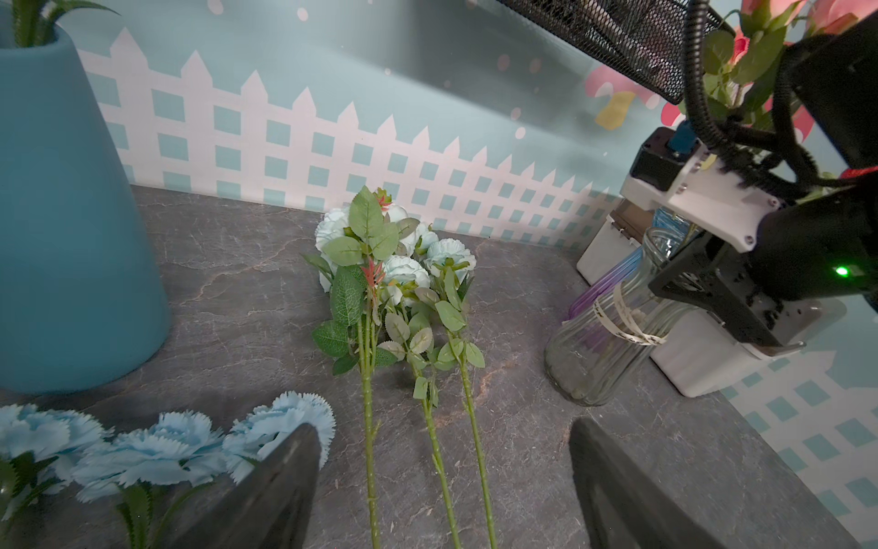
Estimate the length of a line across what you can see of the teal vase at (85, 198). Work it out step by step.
Physical size: about 19.9 cm
Endpoints: (85, 73), (85, 389)
Apparent size = 389 - 73 = 316 px
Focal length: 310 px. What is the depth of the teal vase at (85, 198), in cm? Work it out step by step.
Depth = focal length * physical size / apparent size = 310 * 19.9 / 316 = 19.5 cm
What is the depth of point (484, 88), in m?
0.498
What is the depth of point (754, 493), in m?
0.422
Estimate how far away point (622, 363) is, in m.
0.366
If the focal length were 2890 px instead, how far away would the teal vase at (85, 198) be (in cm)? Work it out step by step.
Depth = focal length * physical size / apparent size = 2890 * 19.9 / 316 = 182.0 cm
